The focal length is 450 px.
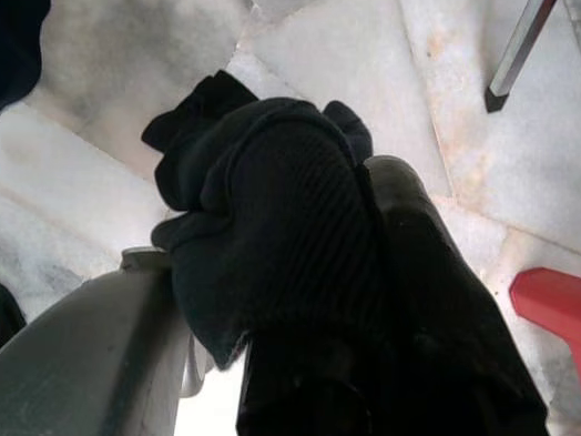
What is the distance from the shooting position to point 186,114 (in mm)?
576

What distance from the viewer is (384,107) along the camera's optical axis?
623mm

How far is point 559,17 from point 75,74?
0.681m

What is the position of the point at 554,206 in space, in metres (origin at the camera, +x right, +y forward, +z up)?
(0.391, 0.666, 0.016)

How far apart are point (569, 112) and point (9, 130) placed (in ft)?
2.566

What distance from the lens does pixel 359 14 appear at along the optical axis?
606 mm

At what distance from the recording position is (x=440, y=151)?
63.8 centimetres

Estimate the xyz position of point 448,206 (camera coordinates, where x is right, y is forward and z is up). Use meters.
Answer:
(0.227, 0.649, 0.016)

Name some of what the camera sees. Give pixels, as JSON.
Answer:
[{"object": "dark cloth", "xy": [252, 204]}]

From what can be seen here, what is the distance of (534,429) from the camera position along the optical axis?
6.9cm

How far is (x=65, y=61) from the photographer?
1.891 feet

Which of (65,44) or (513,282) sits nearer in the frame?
(65,44)

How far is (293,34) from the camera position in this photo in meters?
0.600

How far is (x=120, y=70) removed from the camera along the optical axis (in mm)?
583

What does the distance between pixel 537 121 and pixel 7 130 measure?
2.410ft

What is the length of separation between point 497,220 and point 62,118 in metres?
0.623
